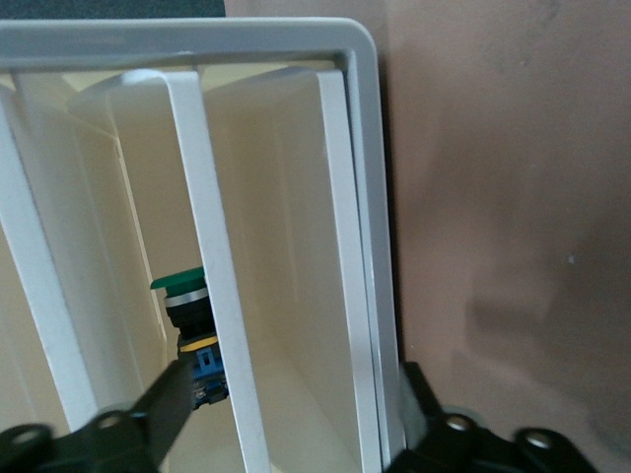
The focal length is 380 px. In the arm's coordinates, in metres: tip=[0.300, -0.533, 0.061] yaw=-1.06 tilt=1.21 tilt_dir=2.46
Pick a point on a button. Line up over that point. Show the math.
Button: at (192, 330)
Going straight down, the gripper lands at: (429, 341)
Gap right in the image: about -0.071 m
Gap up in the image: about -0.012 m (measured parallel to the ground, though from here the point appears above the landing spot)
Image right, in the arm's axes = (cos(yaw), sin(yaw)) = (cos(-1.06), sin(-1.06)) = (0.489, -0.872)
Image up, in the arm's axes = (-sin(yaw), cos(yaw)) = (0.872, 0.489)
Move = gap right * image right + gap up * image up = -0.071 * (0.489, -0.872) + (-0.012) * (0.872, 0.489) = (-0.045, 0.056) m
Goal = tip + move = (0.300, -0.533) + (-0.045, 0.056) = (0.255, -0.477) m
Length of the move = sqrt((-0.045)^2 + 0.056^2) = 0.072 m
Lined up already (within 0.02 m)? 0.072 >= 0.02, so no
